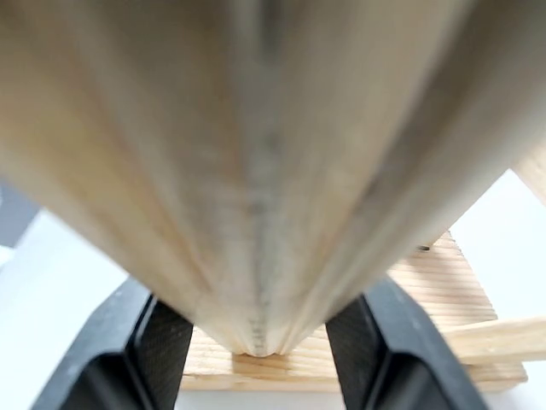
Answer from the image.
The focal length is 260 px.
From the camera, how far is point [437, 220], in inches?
I'd estimate 1.7 in.
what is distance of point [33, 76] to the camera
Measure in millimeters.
The depth is 27 mm.
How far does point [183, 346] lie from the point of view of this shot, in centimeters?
7.9 cm.
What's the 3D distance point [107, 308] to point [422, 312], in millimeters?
The distance is about 75 mm.
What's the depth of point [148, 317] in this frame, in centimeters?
Its depth is about 6.1 cm.
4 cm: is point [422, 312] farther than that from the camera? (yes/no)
Yes.
